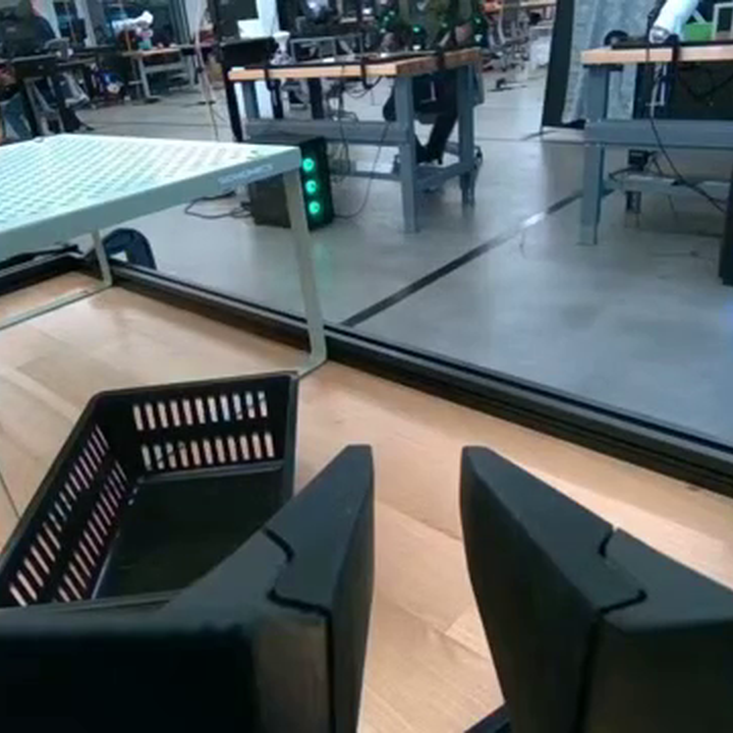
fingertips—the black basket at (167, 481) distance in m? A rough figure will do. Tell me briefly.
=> The gap is 0.29 meters.
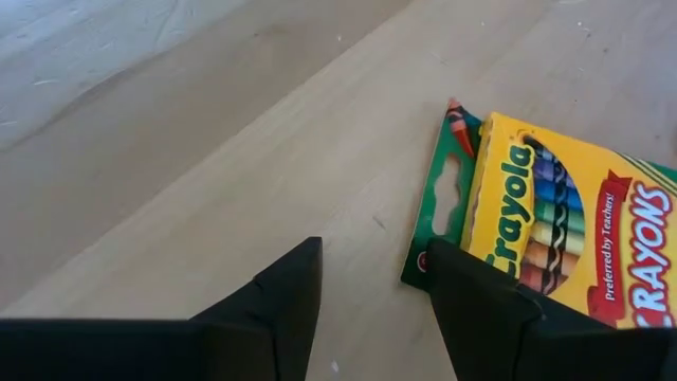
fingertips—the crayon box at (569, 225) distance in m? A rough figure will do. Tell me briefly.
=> The gap is 0.06 meters.
